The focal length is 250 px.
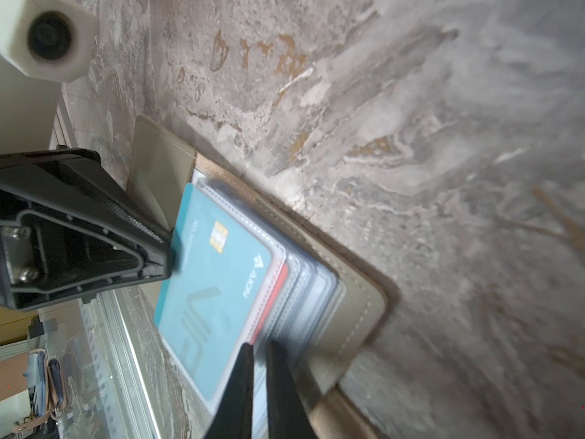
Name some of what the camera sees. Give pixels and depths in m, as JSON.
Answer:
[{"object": "grey card holder", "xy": [355, 303], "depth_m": 0.081}]

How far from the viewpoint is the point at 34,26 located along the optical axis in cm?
8.2

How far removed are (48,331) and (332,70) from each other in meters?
0.706

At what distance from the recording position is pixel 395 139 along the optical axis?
7.4cm

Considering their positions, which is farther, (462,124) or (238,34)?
(238,34)

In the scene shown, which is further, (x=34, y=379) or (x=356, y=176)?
(x=34, y=379)

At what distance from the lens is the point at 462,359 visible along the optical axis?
70 millimetres

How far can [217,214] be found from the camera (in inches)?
3.94

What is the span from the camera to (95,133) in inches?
8.65

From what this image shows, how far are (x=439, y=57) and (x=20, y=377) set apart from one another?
71.8cm

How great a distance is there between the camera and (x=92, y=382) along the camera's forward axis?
0.922 ft

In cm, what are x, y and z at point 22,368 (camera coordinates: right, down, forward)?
(-50.7, 26.4, 39.9)

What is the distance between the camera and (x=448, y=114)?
6.7 cm

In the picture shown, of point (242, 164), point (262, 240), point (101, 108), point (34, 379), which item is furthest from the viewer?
point (34, 379)

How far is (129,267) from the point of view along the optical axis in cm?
11.1

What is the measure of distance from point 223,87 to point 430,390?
0.429 feet

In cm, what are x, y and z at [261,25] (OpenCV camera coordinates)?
(-1.3, -7.4, 9.7)

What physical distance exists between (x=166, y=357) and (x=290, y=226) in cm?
14.5
